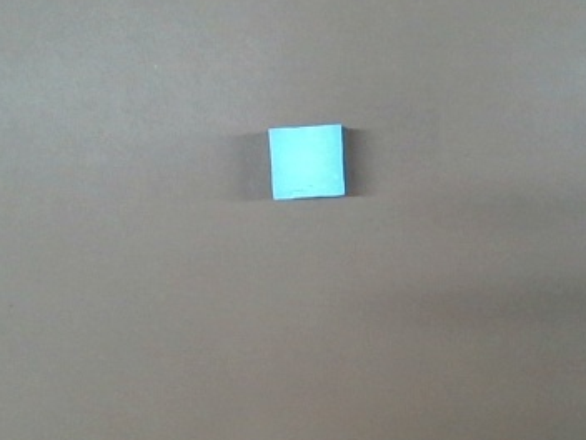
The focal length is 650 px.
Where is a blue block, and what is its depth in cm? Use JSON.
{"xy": [303, 152], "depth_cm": 53.9}
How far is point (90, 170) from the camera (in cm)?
60.4
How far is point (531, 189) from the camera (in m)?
0.60
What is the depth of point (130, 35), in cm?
58.2
